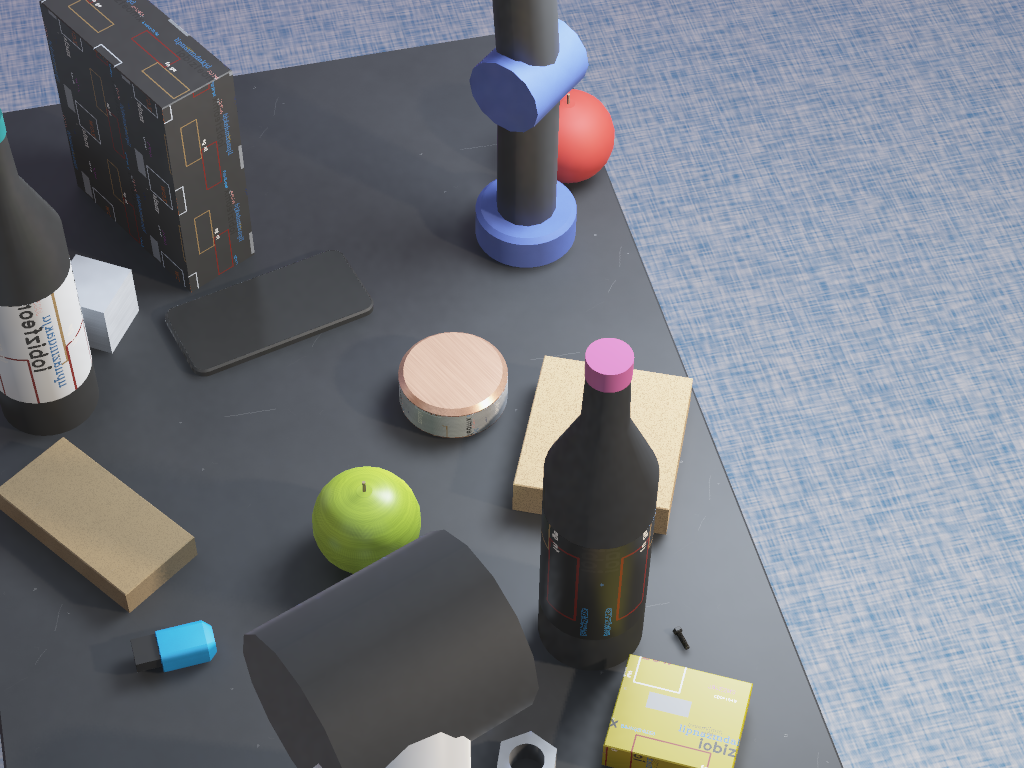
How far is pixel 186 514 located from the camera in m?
1.58

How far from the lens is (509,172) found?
1.68 metres

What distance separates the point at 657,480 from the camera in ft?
4.49

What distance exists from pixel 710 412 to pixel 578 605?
4.163 feet

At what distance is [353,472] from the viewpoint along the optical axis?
1.52m

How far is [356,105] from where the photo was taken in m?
1.86

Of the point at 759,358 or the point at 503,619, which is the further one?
the point at 759,358

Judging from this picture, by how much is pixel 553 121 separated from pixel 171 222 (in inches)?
12.35

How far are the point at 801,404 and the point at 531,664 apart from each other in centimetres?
177.8

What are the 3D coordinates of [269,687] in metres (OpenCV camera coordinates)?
(-0.111, 0.139, 0.962)

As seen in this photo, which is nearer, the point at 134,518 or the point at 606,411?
the point at 606,411

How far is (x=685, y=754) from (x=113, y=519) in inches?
17.89

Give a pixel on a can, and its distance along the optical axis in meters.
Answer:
(453, 384), 1.615 meters

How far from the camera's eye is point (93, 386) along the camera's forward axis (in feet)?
5.34

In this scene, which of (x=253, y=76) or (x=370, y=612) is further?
(x=253, y=76)

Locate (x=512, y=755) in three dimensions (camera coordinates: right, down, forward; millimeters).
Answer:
(0, 254, 1436)

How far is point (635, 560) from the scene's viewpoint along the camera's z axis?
4.607 ft

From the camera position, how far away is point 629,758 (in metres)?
1.43
